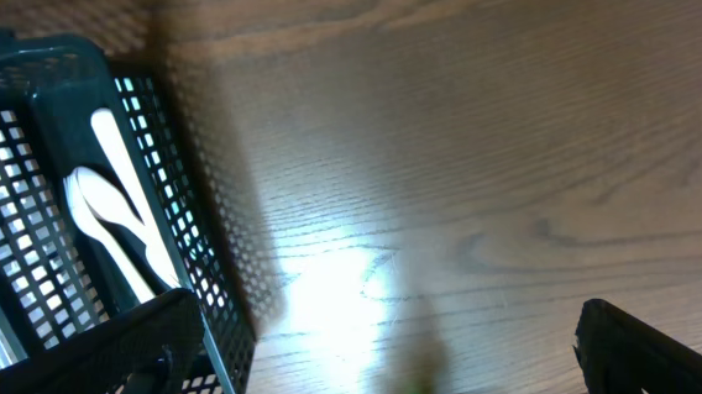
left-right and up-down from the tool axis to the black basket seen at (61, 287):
left by 0.247 metres / down by 0.129 metres
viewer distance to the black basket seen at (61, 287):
0.300 metres
